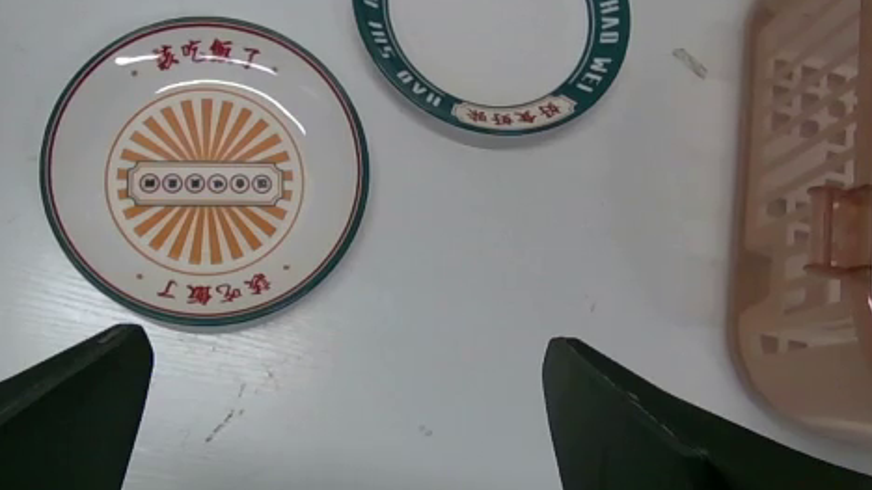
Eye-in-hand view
Find the true width of the plate seen at (205, 153). [millimeters]

200 millimeters.

Estimate the camera's range to the plate seen at (205, 153). [millimeters]

470 millimeters.

